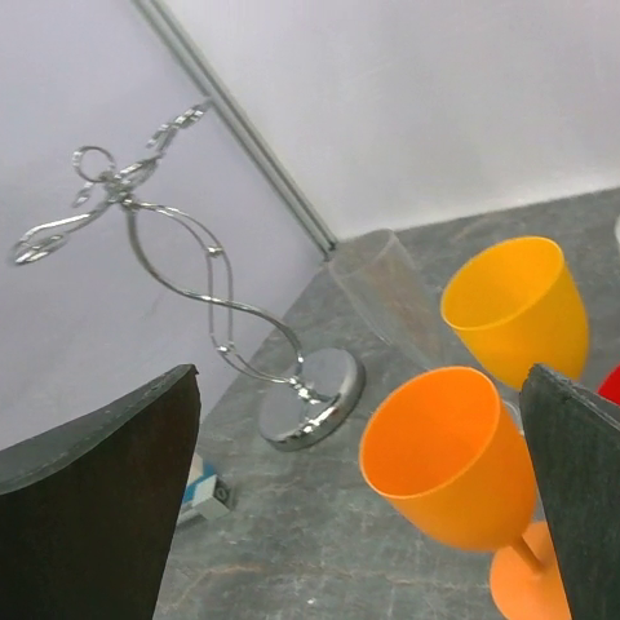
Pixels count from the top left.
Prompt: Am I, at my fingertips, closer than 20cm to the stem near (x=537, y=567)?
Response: no

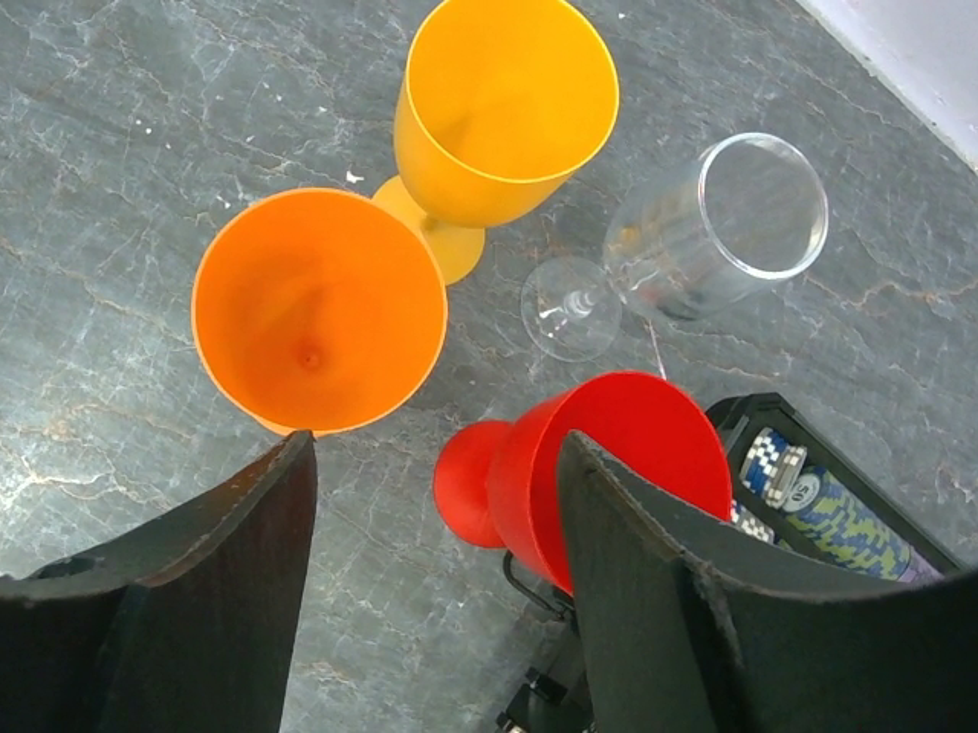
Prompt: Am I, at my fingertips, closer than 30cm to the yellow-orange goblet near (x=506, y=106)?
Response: yes

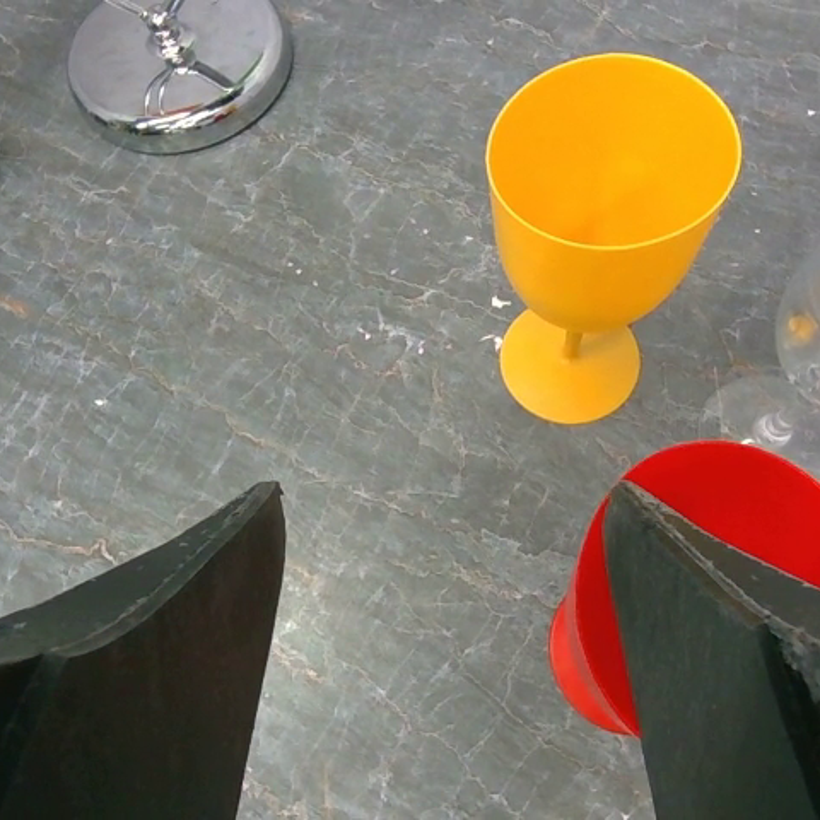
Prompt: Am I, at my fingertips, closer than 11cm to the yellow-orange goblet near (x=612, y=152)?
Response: no

